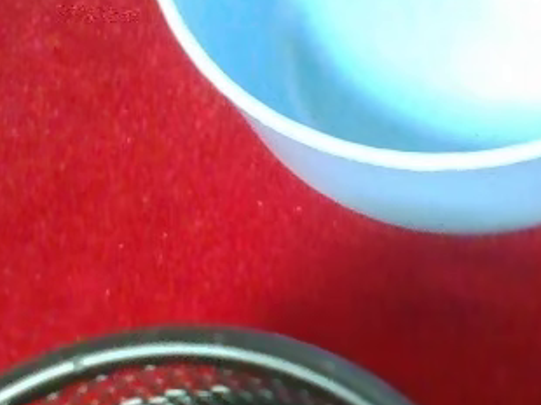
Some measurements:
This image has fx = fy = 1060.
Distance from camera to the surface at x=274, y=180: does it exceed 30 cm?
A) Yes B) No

B

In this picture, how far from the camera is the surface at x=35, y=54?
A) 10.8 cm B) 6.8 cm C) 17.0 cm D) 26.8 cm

D

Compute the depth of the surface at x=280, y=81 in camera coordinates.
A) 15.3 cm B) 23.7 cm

B

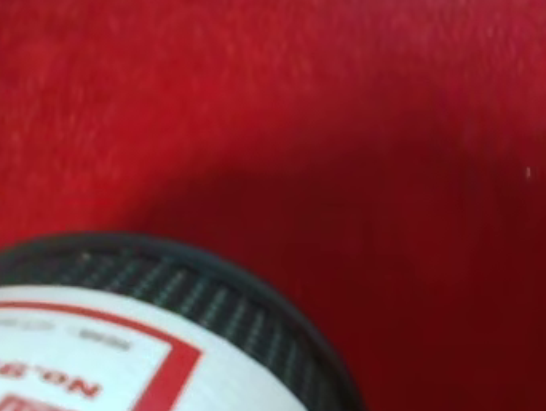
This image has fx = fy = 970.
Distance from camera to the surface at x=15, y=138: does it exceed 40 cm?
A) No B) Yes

A

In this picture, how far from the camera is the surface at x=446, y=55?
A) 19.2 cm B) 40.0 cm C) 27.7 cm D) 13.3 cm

A

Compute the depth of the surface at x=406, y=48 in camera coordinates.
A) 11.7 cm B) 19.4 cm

B

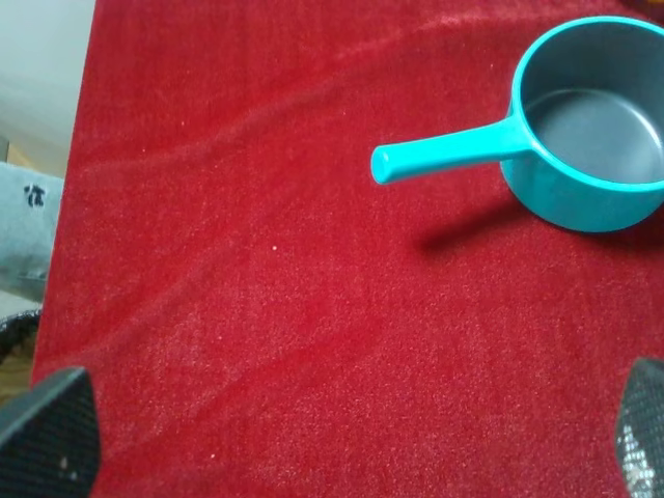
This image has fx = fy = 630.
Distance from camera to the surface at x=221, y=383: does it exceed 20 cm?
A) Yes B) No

A

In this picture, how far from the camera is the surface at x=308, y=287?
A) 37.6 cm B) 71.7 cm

A

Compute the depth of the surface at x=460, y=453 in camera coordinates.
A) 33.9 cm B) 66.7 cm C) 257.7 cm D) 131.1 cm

A

